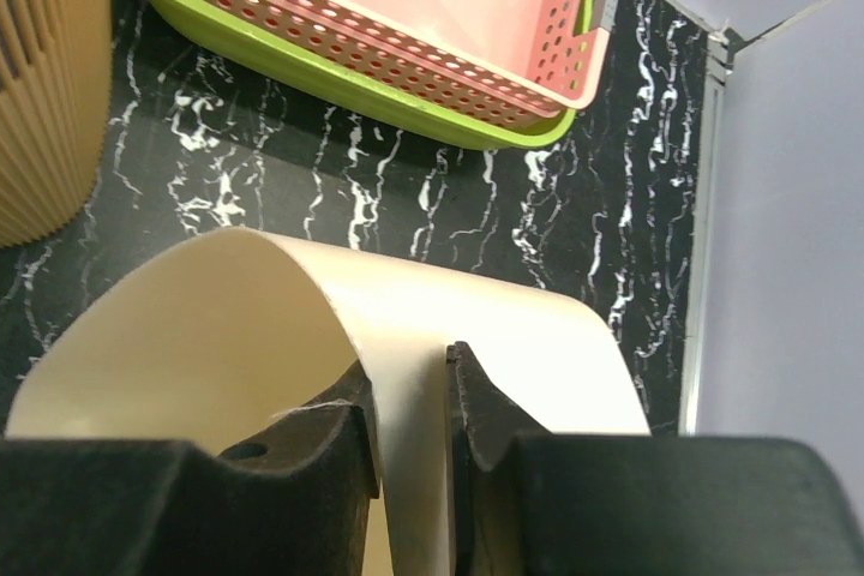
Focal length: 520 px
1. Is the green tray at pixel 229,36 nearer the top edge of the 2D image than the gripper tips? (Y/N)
Y
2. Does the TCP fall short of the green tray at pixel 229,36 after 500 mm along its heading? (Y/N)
N
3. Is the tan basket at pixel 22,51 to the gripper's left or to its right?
left
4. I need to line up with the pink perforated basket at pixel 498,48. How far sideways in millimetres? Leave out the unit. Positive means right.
+60
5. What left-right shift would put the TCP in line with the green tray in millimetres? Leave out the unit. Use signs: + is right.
-123
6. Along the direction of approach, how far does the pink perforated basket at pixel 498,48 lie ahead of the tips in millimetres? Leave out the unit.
353
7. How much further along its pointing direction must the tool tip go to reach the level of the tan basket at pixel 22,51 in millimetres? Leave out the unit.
75
